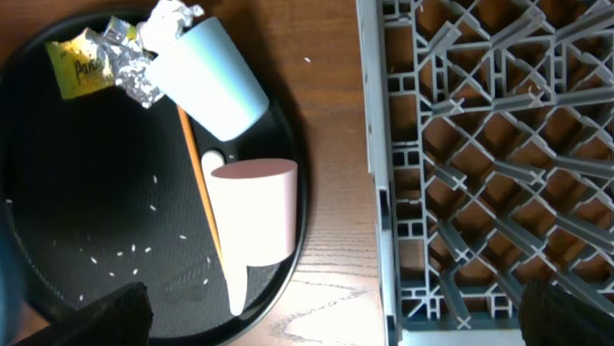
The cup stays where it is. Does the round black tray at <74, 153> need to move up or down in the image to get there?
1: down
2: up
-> 2
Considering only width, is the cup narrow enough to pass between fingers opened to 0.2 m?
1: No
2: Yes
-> 2
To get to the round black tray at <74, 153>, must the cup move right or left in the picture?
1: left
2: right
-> 1
